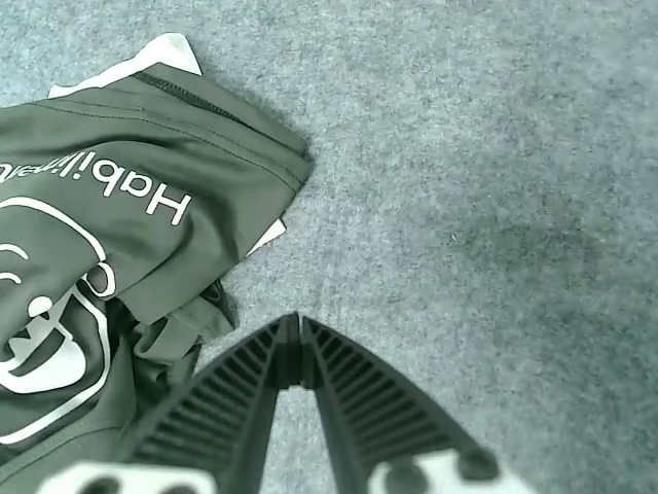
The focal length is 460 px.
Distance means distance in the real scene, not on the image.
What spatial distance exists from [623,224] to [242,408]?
23.9cm

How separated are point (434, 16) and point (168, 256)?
0.679 feet

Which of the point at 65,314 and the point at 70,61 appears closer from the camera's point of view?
the point at 65,314

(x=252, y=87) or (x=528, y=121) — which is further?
(x=252, y=87)

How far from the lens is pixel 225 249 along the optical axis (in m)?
0.256

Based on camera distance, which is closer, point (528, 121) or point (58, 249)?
point (58, 249)

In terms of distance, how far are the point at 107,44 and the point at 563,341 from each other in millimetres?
330

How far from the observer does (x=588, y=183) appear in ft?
0.837

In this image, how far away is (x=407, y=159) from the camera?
0.269 metres

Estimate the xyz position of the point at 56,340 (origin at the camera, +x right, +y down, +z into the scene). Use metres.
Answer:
(-0.135, 0.046, 0.233)

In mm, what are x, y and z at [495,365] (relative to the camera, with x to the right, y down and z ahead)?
(91, 64, 251)

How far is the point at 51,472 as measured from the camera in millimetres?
214

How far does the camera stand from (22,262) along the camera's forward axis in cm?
21.3

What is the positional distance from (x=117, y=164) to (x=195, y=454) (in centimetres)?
19.5

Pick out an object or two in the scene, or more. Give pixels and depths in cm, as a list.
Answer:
- crumpled dark green shirt [102, 238]: 22.5 cm

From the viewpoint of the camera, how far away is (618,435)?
0.239 metres

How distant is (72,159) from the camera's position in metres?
0.233

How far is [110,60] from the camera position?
0.302 metres
